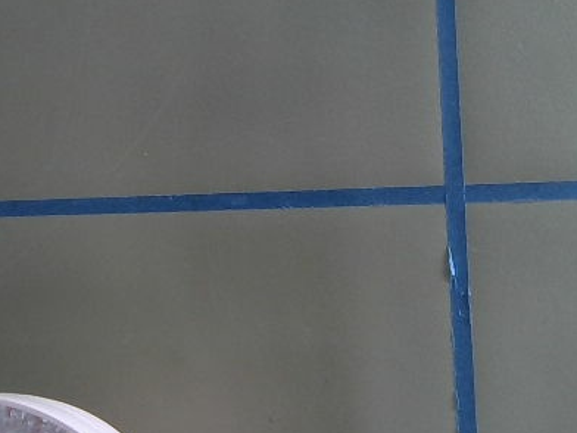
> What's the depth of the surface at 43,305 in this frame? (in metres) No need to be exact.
0.41 m.
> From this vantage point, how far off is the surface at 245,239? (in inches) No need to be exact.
16 in.
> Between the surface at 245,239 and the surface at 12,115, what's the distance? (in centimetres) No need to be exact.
17 cm.
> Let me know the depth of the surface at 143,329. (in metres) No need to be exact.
0.40 m.
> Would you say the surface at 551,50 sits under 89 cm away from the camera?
Yes.
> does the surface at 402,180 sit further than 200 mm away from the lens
Yes.
